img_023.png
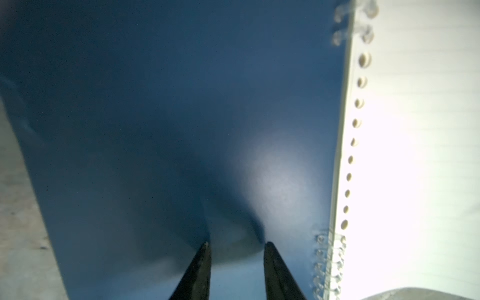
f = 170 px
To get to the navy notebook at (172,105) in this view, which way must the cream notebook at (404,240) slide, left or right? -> left
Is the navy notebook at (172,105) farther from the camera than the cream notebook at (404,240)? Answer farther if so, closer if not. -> closer
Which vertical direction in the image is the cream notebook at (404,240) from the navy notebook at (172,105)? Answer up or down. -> down
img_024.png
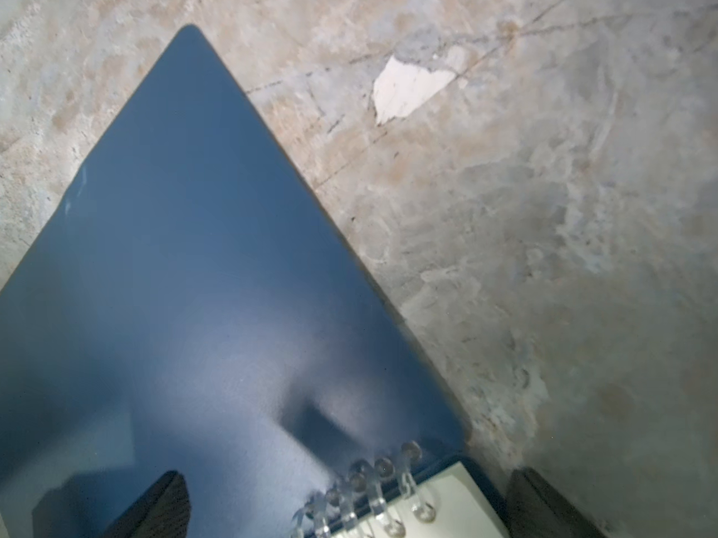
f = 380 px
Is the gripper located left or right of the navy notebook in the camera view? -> right
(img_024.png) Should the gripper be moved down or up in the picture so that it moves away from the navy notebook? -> down
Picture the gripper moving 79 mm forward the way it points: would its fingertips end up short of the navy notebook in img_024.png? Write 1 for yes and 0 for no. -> 0
